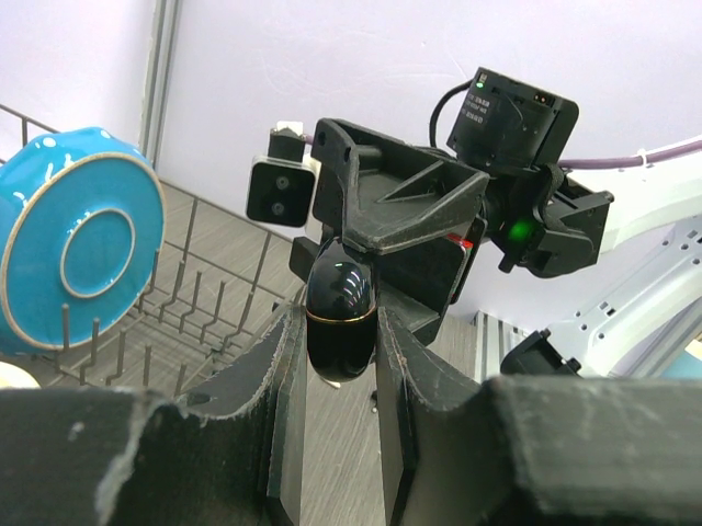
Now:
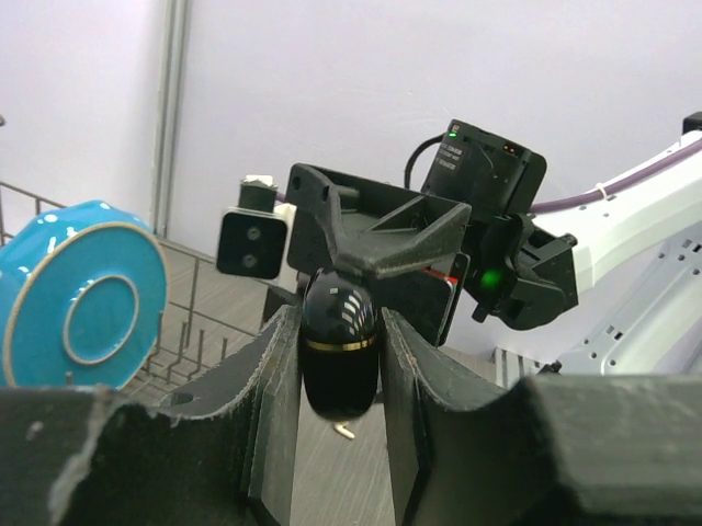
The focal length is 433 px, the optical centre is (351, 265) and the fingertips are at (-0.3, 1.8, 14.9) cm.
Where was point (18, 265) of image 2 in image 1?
[13, 190]
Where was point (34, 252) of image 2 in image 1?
[31, 178]
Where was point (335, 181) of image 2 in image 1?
[357, 140]
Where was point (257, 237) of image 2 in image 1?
[285, 186]
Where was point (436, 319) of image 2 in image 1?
[448, 281]
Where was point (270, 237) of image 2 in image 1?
[298, 187]
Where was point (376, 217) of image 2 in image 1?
[395, 181]
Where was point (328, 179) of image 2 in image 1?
[351, 138]
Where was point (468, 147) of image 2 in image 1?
[497, 98]
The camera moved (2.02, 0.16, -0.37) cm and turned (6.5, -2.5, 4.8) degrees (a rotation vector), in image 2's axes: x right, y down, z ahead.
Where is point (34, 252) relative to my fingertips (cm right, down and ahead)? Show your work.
Match in image 1: (31, 178)
Lens distortion: small
Corrected for the turn = (31, 178) rotated by (-6.5, 2.5, -4.8) degrees = (59, 255)
Shift in x = 59 - 34 = 25 px
Pixels from centre = 59 - 351 = -292 px
Depth = (focal length * move right - pixels from centre * move ahead) / shift = (433 * 2.02 - (-292) * (-0.37)) / 25 = (874.66 - 108.04) / 25 = 766.62 / 25 = 30.7 cm
Right of the camera: about -22.9 cm
Down from the camera: about -0.9 cm
From the fingertips = (right, down, depth) - fingertips = (-22.9, -0.9, 30.7) - (-0.3, 1.8, 14.9) = (-22.6, -2.7, 15.8) cm
Would closing now pinch that exact spot? no
